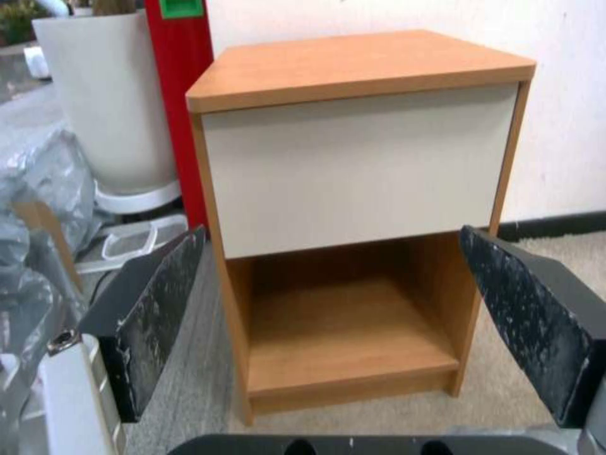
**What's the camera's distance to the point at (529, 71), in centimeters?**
33 cm.

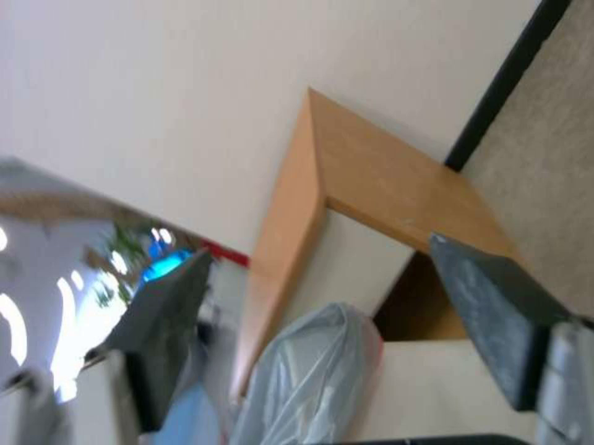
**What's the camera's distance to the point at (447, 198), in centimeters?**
60 cm.

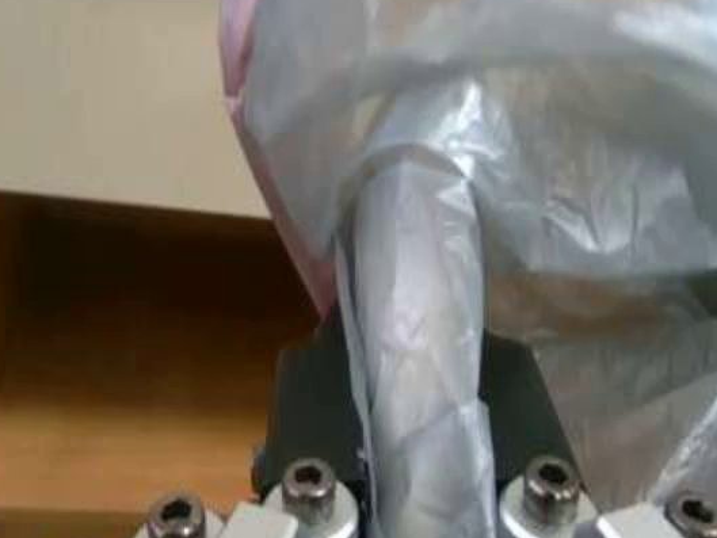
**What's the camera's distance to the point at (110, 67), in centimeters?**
33 cm.

